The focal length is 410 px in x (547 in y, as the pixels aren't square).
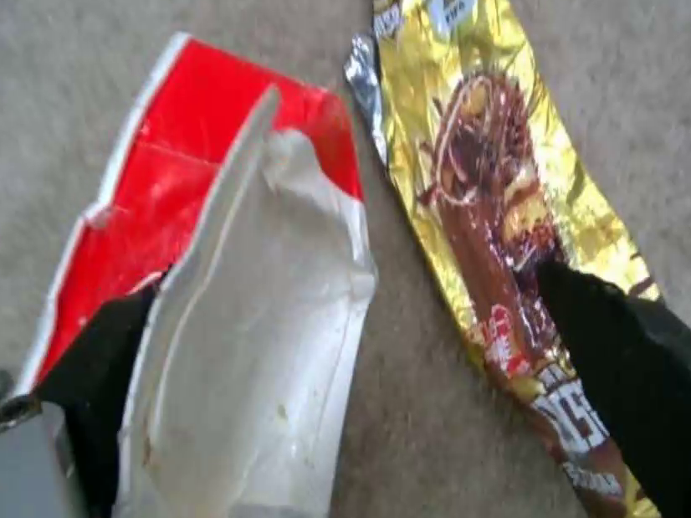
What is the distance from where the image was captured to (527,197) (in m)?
0.167

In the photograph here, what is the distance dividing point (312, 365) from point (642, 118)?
0.633 feet

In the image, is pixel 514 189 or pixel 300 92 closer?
pixel 300 92

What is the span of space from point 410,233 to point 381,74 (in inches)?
2.25

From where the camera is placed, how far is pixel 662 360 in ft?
0.263

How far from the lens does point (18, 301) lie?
0.474ft

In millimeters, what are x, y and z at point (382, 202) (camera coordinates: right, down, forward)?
(16, -18, 173)

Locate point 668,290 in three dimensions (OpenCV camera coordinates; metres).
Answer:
(0.141, 0.010, 0.177)

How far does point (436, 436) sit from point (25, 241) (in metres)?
0.163

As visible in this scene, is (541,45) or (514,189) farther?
(541,45)

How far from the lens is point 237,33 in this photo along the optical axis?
0.634 feet

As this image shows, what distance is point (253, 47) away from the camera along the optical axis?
7.54 inches

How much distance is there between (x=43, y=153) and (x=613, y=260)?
8.99 inches

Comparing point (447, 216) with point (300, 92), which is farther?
point (447, 216)

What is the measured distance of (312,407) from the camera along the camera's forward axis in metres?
0.132

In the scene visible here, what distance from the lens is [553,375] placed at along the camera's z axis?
0.453ft

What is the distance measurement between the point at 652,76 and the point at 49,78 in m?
0.293

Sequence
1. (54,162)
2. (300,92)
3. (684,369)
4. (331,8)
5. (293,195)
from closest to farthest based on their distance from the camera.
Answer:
(684,369) < (293,195) < (300,92) < (54,162) < (331,8)

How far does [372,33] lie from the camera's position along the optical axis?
0.652 ft

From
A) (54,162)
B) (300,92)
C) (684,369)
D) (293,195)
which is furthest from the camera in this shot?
(54,162)

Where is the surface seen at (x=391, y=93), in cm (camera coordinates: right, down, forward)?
(2.0, -5.5, 18.1)

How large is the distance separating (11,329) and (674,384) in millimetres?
192

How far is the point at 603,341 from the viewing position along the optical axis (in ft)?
0.318
